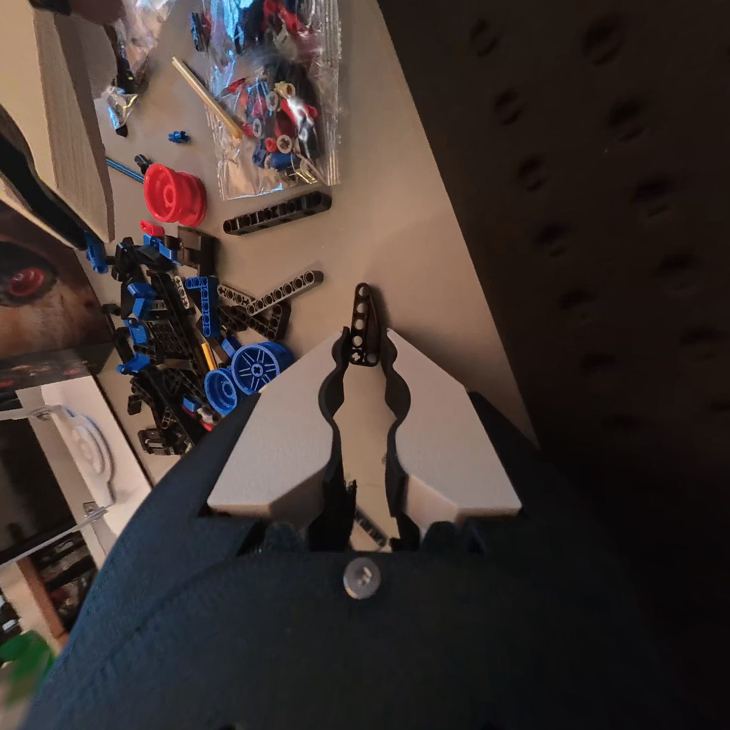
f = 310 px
(1) What depth does the camera see pixel <630, 470> at?
(A) 154 millimeters
(B) 103 millimeters
Solution: (B) 103 millimeters
(2) What depth does the camera see the pale table at pixel <414, 256> at?
(A) 139 millimeters
(B) 56 millimeters
(C) 88 millimeters
(D) 35 millimeters
Solution: (A) 139 millimeters
(3) What depth does the camera see the red hub at pixel <173, 195> at?
(A) 175 millimeters
(B) 1726 millimeters
(C) 805 millimeters
(D) 375 millimeters
Solution: (A) 175 millimeters
(4) What depth does the camera see pixel <349, 195> at?
(A) 270 millimeters
(B) 147 millimeters
Solution: (B) 147 millimeters
(5) What depth does the camera see pixel <338, 82> at?
(A) 522 millimeters
(B) 136 millimeters
(C) 267 millimeters
(D) 69 millimeters
Solution: (B) 136 millimeters
(6) What depth does the camera see pixel <502, 476> at?
(A) 171 millimeters
(B) 268 millimeters
(C) 109 millimeters
(D) 69 millimeters
Solution: (D) 69 millimeters
(7) How far into the scene is pixel <555, 432>, counting from the camera?
(A) 115 millimeters
(B) 55 millimeters
Solution: (A) 115 millimeters
(8) How far does pixel <106, 463> lie from the point of view of this shot?
(A) 717 millimeters
(B) 347 millimeters
Solution: (B) 347 millimeters
